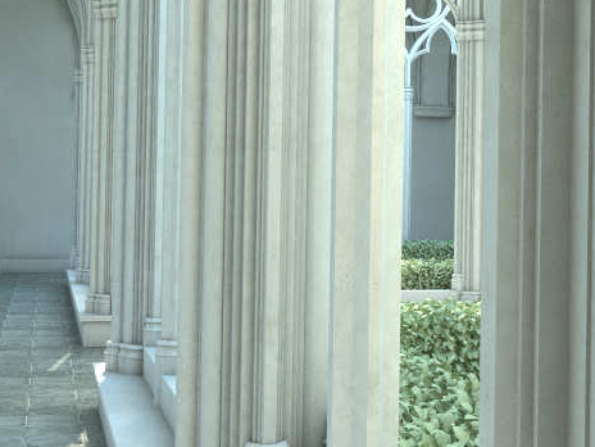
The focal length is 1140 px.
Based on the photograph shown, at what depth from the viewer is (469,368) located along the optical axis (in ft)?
28.5

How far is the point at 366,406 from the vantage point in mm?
3026

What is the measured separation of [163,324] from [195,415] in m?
2.98

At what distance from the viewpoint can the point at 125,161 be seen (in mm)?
9128

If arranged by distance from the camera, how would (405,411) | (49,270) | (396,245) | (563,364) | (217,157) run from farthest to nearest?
(49,270), (405,411), (217,157), (396,245), (563,364)

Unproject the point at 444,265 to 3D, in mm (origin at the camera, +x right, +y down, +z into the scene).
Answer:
(1952, 555, 15044)

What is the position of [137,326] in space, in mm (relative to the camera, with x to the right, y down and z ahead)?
(-1241, 804, 9068)

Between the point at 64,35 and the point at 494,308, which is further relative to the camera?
the point at 64,35

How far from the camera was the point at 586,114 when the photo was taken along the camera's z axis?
122cm

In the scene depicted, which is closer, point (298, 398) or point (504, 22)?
point (504, 22)

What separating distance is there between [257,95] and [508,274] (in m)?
3.24

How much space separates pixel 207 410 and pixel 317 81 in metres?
1.39

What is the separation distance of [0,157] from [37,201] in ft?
4.09

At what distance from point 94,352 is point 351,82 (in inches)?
404

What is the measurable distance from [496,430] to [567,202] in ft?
0.89

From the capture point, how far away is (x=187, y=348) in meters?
4.64

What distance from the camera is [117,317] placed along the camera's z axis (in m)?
9.15

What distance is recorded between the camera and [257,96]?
4.45 meters

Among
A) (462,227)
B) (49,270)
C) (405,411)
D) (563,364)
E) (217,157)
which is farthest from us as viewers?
(49,270)

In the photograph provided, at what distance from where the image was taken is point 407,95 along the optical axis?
76.1 feet

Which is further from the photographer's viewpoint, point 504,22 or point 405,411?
point 405,411

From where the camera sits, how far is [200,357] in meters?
4.64

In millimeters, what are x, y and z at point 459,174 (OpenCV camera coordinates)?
(2102, -639, 14617)
